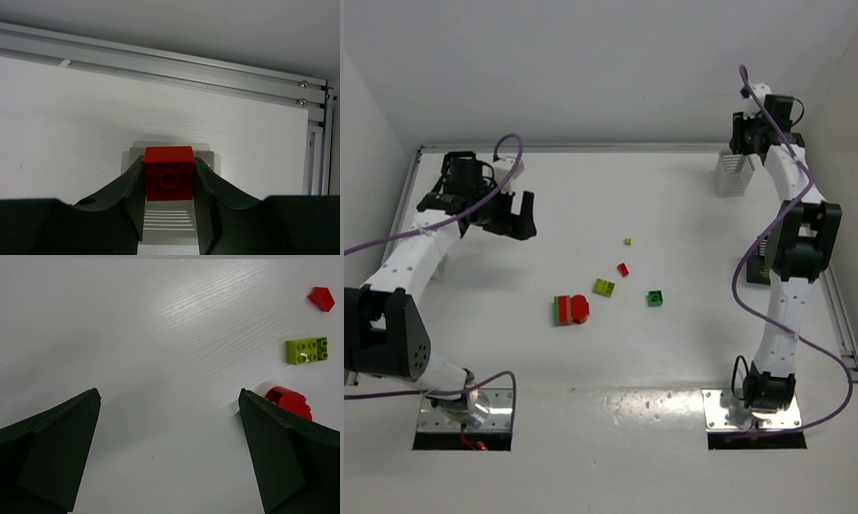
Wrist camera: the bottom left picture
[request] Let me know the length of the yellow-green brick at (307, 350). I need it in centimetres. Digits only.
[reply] 5.3
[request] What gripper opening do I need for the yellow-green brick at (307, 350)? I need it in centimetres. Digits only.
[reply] 3.3
